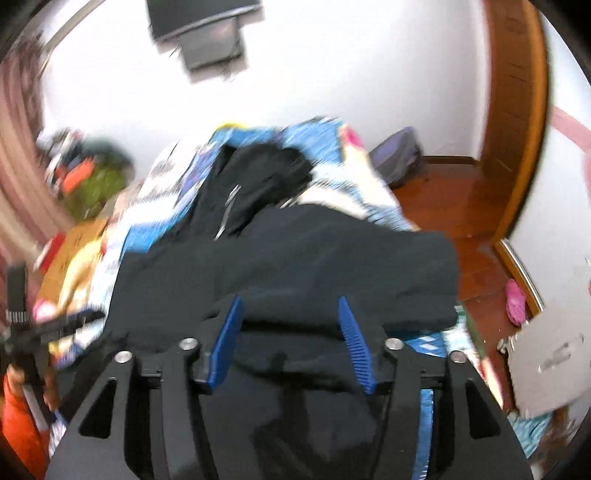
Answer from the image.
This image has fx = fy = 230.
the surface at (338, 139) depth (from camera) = 73.3 centimetres
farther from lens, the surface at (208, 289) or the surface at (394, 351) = The surface at (208, 289)
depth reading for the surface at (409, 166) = 127.6 centimetres
